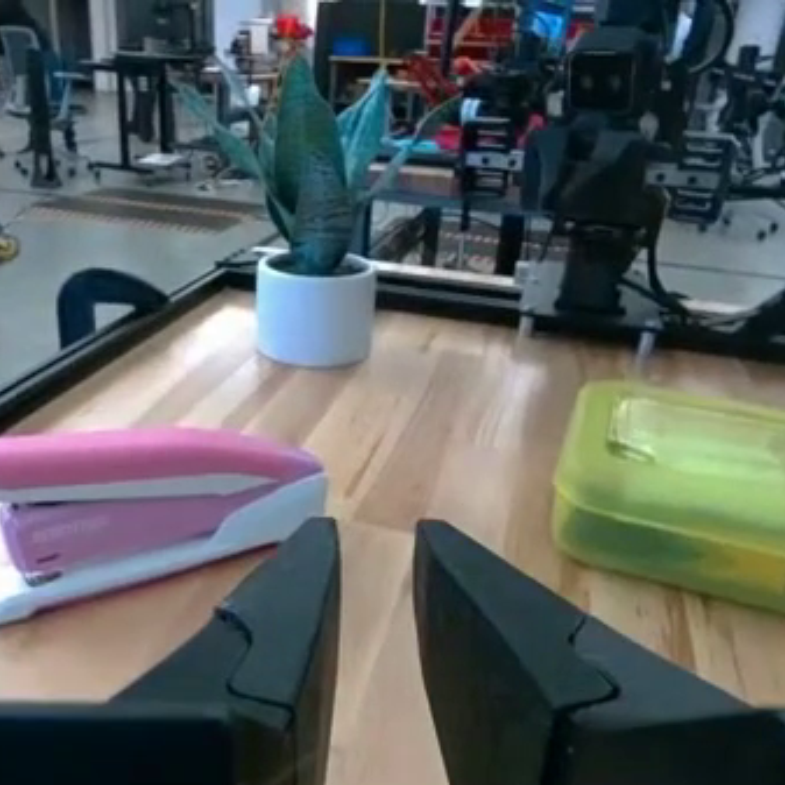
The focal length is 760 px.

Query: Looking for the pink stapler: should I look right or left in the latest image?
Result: left
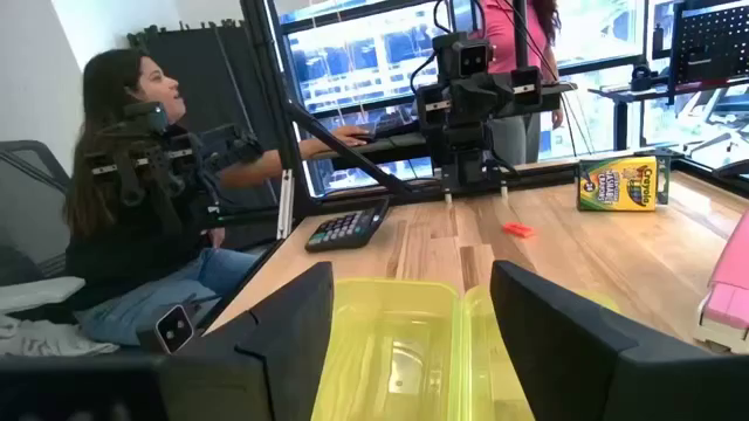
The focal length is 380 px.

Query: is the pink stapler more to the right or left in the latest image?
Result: right
